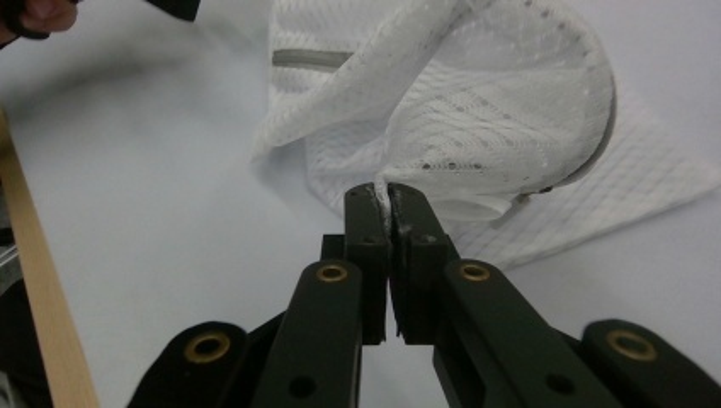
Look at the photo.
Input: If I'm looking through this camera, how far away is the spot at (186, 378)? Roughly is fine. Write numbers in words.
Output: two inches
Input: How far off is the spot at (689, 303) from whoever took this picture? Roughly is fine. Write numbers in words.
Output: six inches
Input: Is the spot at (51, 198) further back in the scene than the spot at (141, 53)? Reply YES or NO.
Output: NO
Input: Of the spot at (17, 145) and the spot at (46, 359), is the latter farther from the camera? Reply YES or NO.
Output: NO
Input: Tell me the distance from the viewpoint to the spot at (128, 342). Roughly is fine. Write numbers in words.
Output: eight inches
